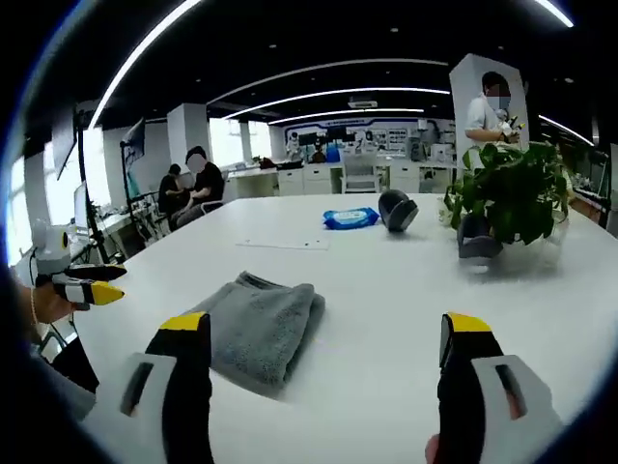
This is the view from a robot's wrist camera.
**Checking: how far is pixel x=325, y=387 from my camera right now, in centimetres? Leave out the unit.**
18.9

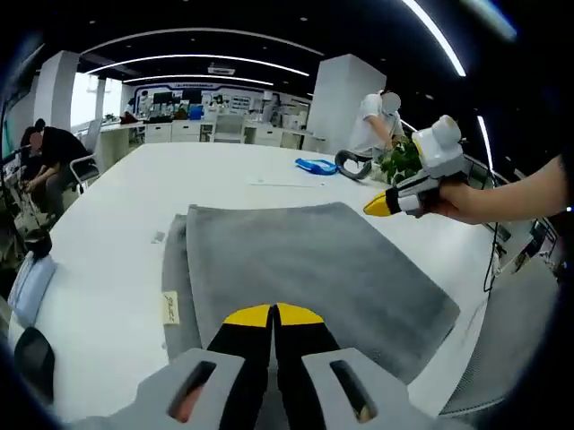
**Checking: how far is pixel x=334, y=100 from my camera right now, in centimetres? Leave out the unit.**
294.5

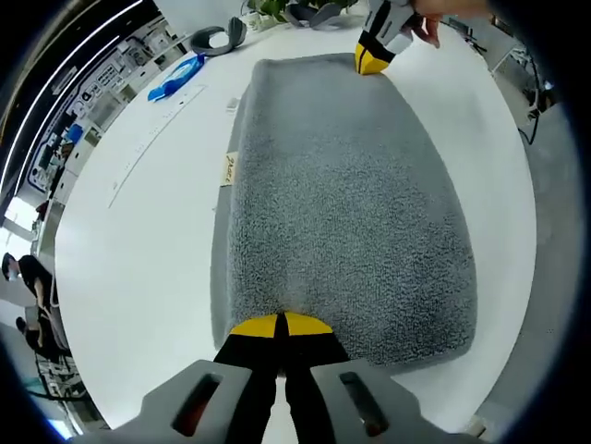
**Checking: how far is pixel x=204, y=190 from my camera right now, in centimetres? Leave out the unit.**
17.9

